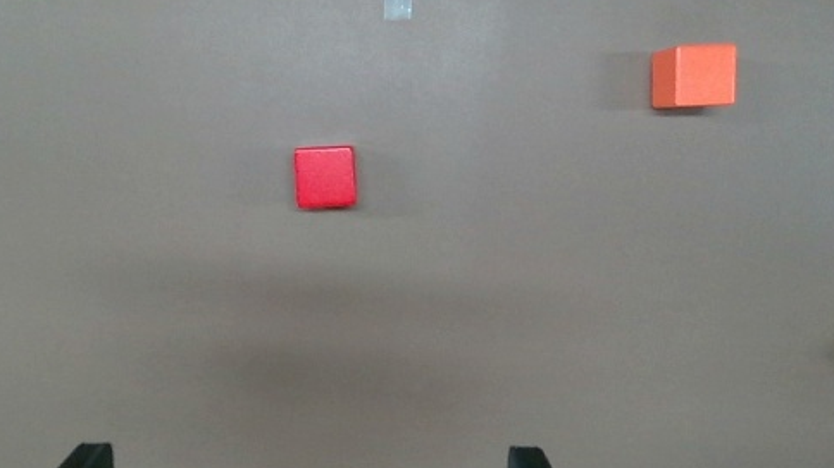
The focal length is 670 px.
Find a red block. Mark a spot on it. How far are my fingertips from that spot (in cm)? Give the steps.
Where the fingertips would meet: pixel (313, 461), depth ≈ 16.4 cm
Red block: pixel (324, 171), depth ≈ 55.4 cm
Ahead = object depth − fingertip depth = 55.4 − 16.4 = 39.0 cm
Right of the fingertips ≈ -1.5 cm
Down from the fingertips ≈ -9.3 cm
Total distance = √(ahead² + right² + down²) = √(39.0² + (-1.5)² + (-9.3)²) = 40.1 cm
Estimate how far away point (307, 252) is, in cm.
60.9
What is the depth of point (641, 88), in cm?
58.9
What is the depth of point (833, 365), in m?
0.620
